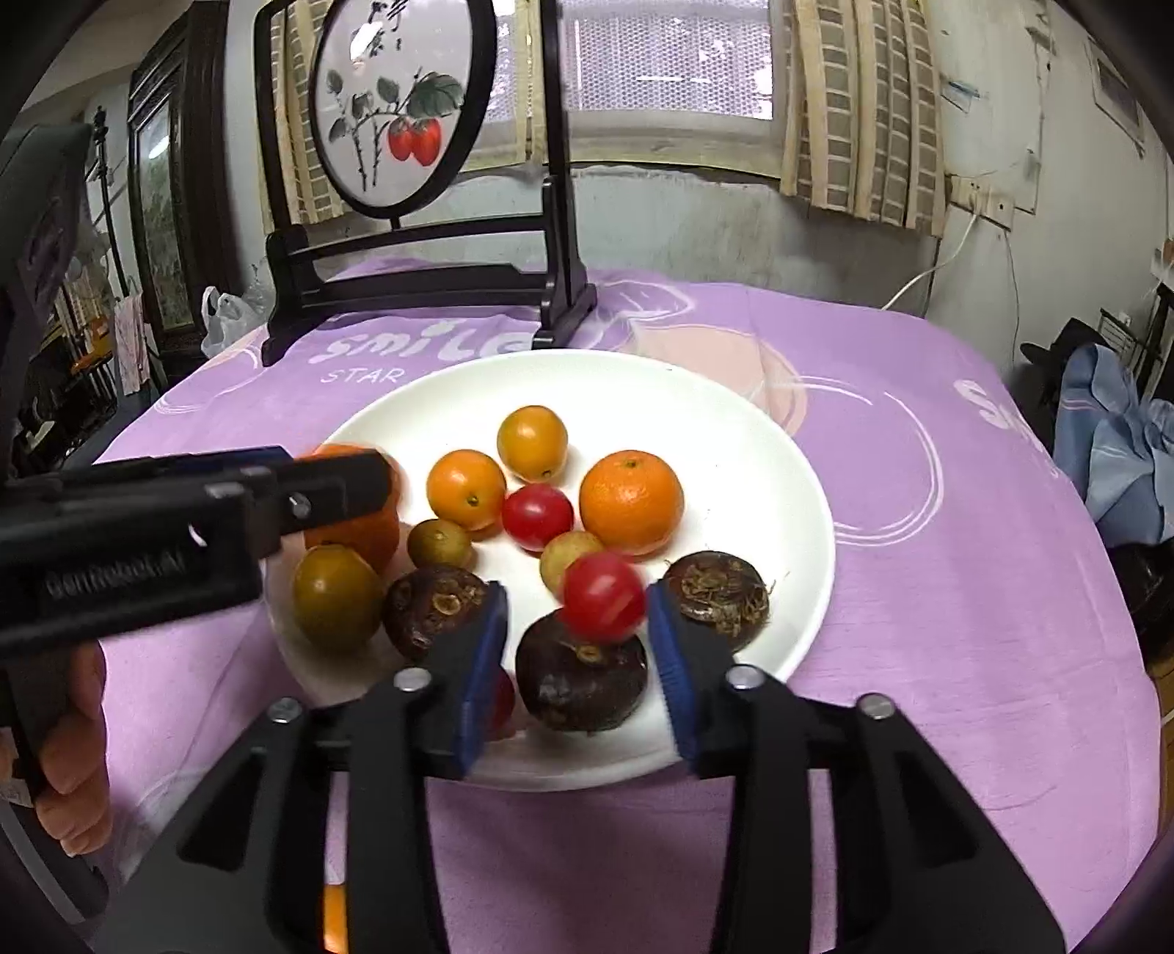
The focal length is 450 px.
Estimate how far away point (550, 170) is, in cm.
29.8
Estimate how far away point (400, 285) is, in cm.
40.4
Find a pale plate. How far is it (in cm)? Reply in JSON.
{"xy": [756, 501], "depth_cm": 20.8}
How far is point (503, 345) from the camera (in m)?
0.363
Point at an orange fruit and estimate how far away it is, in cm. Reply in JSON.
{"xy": [629, 498], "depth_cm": 17.7}
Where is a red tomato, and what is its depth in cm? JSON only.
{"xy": [601, 584], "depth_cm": 12.7}
